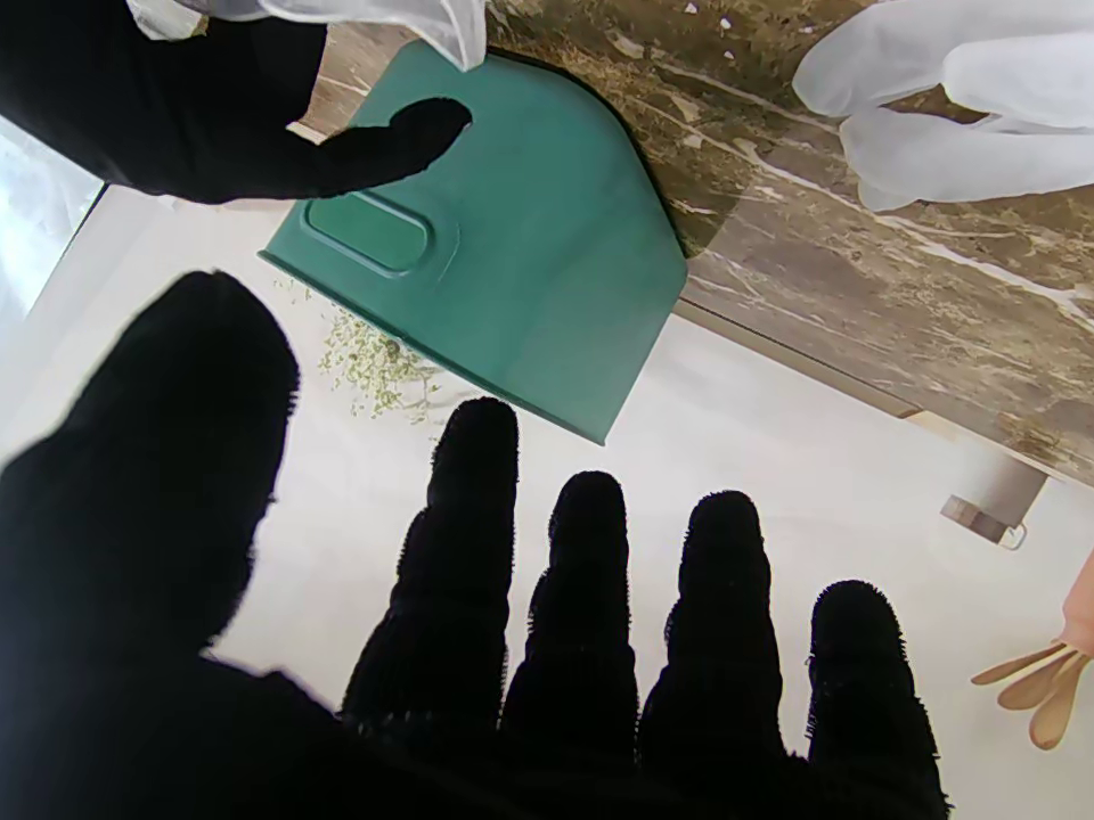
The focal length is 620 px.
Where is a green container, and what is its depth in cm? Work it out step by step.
Position in the image: (506, 260)
Endpoints: (427, 356), (585, 90)
Span in pixels = sqrt((585 - 427)^2 + (356 - 90)^2) = 309 px
Real span: about 14.3 cm
Depth = focal length * real span / span in pixels = 620 * 14.3 / 309 = 28.7 cm
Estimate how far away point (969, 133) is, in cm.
17.6
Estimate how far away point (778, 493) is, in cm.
57.6
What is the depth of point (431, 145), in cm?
22.0
